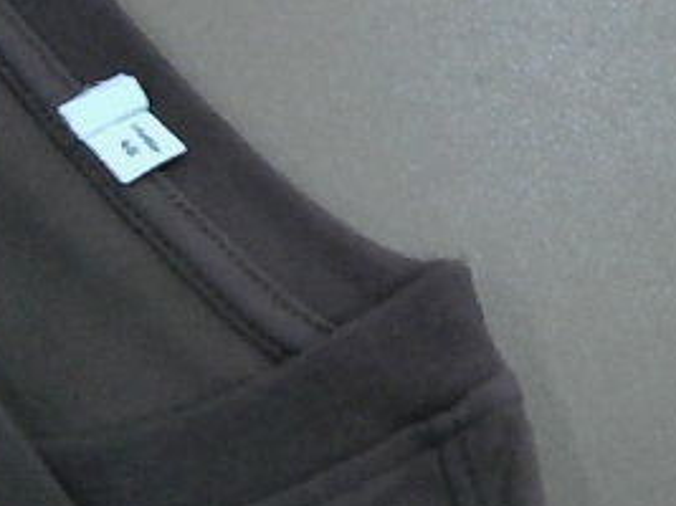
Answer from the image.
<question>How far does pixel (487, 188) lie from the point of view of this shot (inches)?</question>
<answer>8 in.</answer>
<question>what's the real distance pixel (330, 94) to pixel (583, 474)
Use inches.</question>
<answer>3 in.</answer>
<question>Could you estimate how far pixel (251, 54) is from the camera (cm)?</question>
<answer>20 cm.</answer>
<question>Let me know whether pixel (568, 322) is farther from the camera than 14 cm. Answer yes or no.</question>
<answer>Yes.</answer>
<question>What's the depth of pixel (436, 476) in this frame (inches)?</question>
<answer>7 in.</answer>
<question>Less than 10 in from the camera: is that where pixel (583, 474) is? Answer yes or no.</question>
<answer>Yes.</answer>
